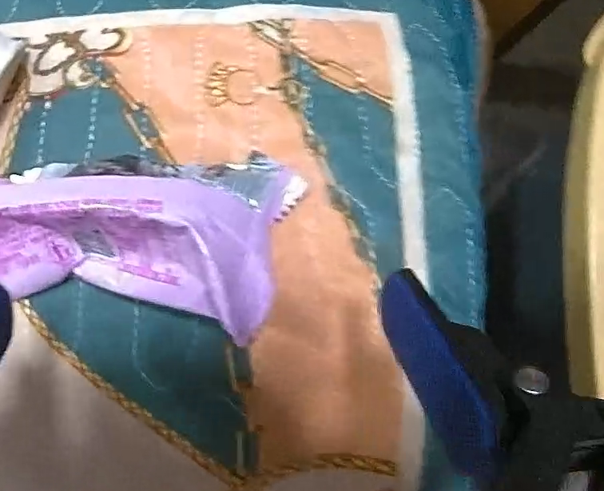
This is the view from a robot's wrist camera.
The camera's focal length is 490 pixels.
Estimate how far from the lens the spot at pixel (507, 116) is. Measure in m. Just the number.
0.449
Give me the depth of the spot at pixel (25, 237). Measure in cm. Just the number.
13.6
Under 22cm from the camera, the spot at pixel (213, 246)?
Yes
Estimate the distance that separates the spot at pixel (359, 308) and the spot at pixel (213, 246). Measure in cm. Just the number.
5.3
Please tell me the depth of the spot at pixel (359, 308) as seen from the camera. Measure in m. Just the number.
0.155
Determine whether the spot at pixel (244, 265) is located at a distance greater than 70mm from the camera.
Yes
